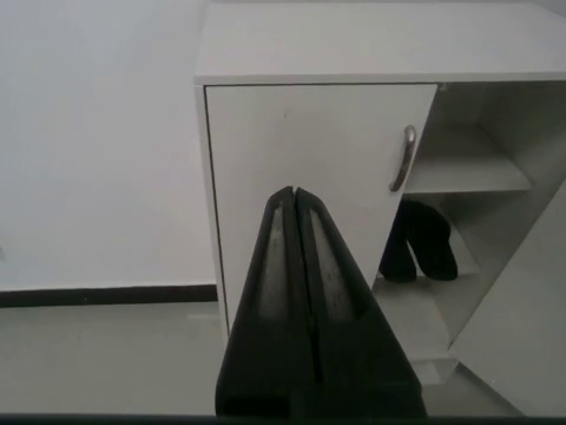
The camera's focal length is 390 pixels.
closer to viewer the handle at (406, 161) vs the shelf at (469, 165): the handle
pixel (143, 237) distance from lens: 102.1 centimetres
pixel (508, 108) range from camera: 78.7 centimetres
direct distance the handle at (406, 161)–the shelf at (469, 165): 28.8 centimetres
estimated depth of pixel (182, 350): 111.0 centimetres
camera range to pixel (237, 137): 48.2 centimetres
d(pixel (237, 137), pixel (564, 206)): 54.3 centimetres
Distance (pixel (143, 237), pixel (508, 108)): 90.1 centimetres
